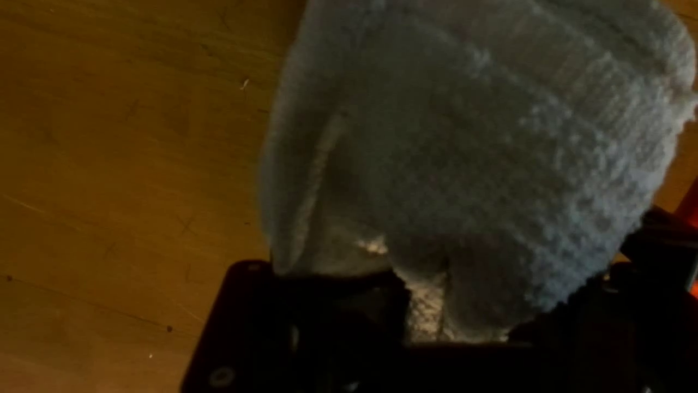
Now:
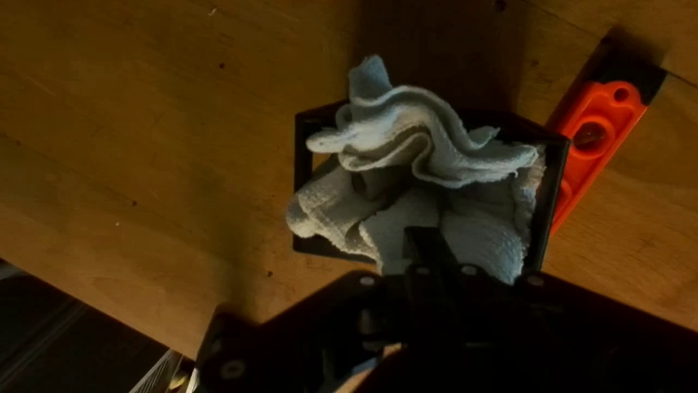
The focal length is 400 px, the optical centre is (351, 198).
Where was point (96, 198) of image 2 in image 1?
[120, 329]
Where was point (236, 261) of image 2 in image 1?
hidden
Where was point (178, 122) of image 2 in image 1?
[213, 226]
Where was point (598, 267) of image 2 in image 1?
out of view
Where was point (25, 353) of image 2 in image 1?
out of view
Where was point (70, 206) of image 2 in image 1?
[87, 342]
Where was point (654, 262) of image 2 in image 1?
out of view
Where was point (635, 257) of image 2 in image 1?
out of view
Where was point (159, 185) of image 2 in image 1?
[199, 304]
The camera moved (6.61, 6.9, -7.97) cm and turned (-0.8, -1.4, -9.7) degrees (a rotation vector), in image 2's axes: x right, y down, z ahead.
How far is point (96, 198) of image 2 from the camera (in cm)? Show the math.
Same point in image 1: (120, 329)
Lens distortion: small
Without the rotation = (120, 329) rotated by (0.8, 1.4, 9.7) degrees = (116, 282)
Disparity in y = 282 − 198 = 84 px
Pixels from centre = 282 − 198 = 84 px
Depth = (focal length × move down − pixels from centre × move ahead) / disparity = (400 × 6.9 − 84 × (-7.97)) / 84 = (2760 − (-669.48)) / 84 = 3429.48 / 84 = 40.8 cm
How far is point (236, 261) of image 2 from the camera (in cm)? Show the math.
Same point in image 1: hidden, so can't triangulate
Depth by eye ≈ 40.2 cm
